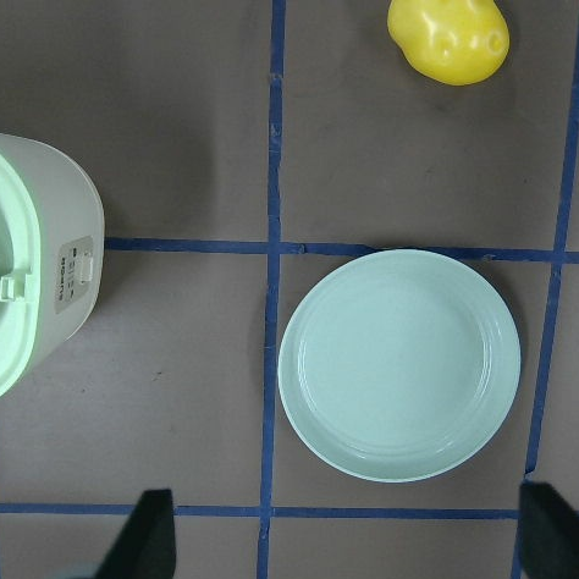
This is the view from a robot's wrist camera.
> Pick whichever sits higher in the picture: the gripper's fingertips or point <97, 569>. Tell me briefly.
The gripper's fingertips are higher in the picture.
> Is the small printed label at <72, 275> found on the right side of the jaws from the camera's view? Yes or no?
no
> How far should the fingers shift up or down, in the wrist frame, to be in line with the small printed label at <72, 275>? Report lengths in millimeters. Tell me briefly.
Looks like 51mm up.
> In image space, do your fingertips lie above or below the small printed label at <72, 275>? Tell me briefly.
The fingertips appear below the small printed label at <72, 275> in the 2D image.
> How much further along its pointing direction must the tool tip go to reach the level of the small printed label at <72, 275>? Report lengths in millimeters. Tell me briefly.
Around 206mm to go.
